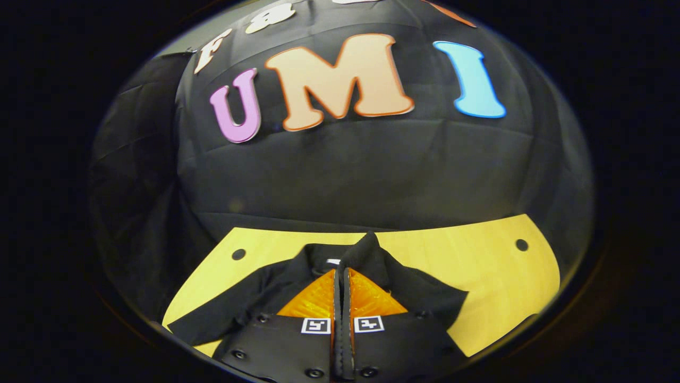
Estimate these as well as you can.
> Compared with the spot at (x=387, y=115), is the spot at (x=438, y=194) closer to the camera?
nope
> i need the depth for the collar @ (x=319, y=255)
41.1 centimeters
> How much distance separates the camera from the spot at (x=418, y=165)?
42.4 centimeters
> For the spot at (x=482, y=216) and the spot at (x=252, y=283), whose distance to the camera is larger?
the spot at (x=482, y=216)
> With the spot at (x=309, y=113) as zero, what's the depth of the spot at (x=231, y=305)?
-14.3 centimeters
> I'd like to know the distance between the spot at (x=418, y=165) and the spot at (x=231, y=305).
59.6 centimeters
